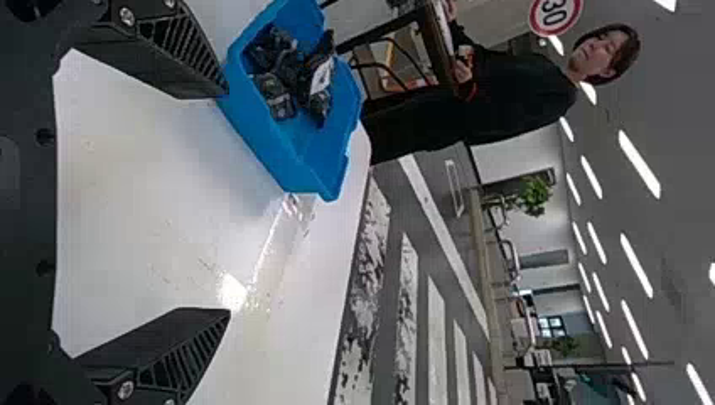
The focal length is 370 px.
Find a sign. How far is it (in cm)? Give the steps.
Location: (557, 19)
Edges: (530, 18), (577, 18)
Size in pixels = 577 - 530 = 47 px
True size ≈ 39.1 cm
Depth = focal length · true size / size in pixels = 370 · 39.1 / 47 = 307.8 cm
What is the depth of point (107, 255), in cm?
29.5
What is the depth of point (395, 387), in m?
2.509
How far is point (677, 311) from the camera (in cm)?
495.9
